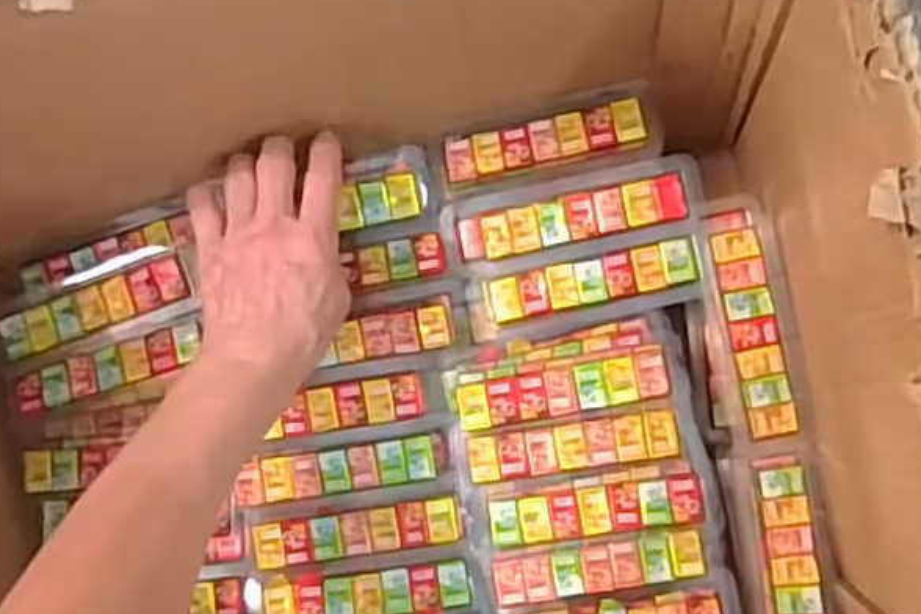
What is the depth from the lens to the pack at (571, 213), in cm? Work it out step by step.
Edges: (455, 240), (689, 187)
Physical size across the view: about 14.3 cm
Apparent size = sqrt((689 - 455)^2 + (240 - 187)^2) = 240 px
Focal length: about 940 px
Depth = focal length * physical size / apparent size = 940 * 14.3 / 240 = 56.0 cm
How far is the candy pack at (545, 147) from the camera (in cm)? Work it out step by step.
Edges: (441, 163), (650, 117)
Physical size across the view: about 12.9 cm
Apparent size = sqrt((650 - 441)^2 + (163 - 117)^2) = 214 px
Depth = focal length * physical size / apparent size = 940 * 12.9 / 214 = 56.7 cm
